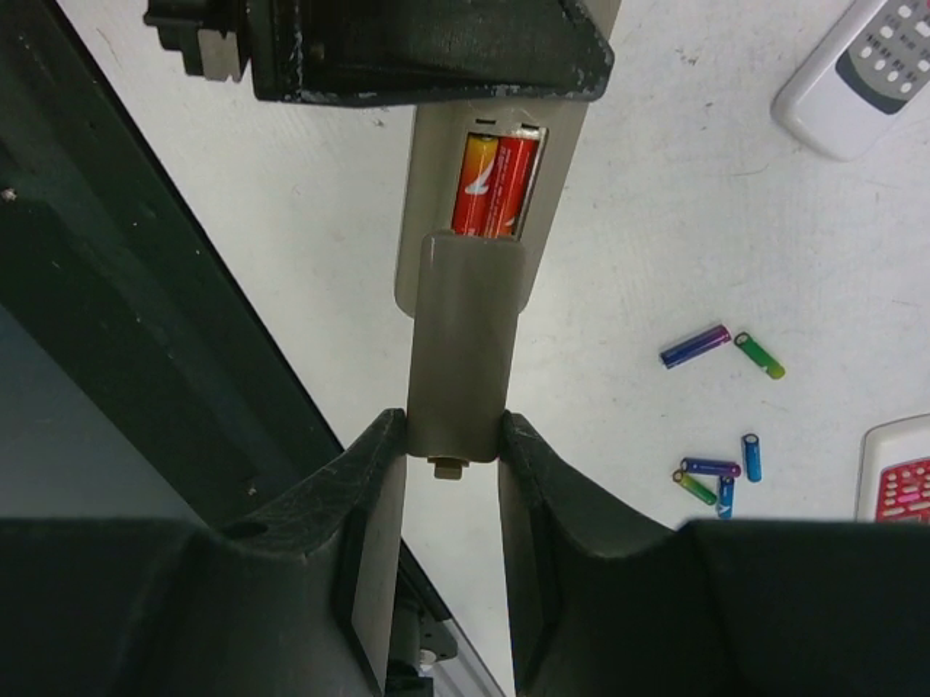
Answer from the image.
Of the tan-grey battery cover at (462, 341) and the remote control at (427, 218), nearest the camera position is the tan-grey battery cover.
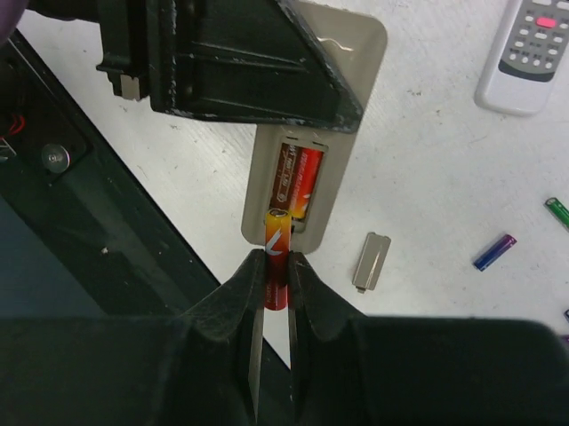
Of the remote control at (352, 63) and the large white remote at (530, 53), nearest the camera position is the remote control.
